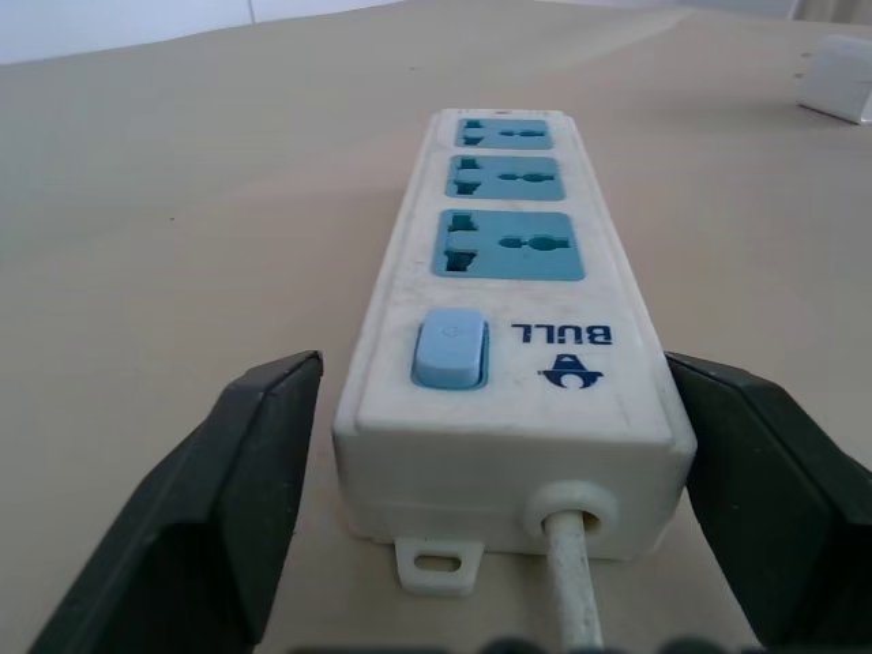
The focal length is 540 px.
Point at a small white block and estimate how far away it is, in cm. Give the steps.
Pixel: (838, 75)
Endpoints: (834, 36), (834, 116)
Size in pixels = 116 - 36 = 80 px
Real size: about 4.3 cm
Distance from the camera = focal length * real size / size in pixels = 540 * 4.3 / 80 = 29.0 cm
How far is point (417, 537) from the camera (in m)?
0.097
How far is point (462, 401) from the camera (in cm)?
8.4
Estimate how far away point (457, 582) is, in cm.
9.5
